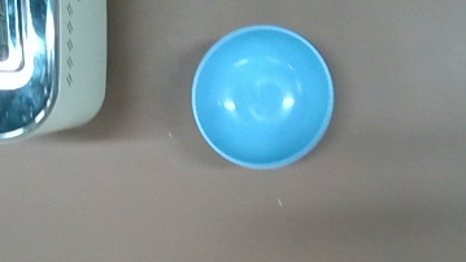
Let me know whether the blue bowl at x=261, y=92 exceeds 30 centimetres in width.
[1] Yes [2] No
2
Where along the depth axis is the blue bowl at x=261, y=92, counting from the camera?
[1] 52.2 centimetres [2] 113.5 centimetres [3] 246.6 centimetres
1
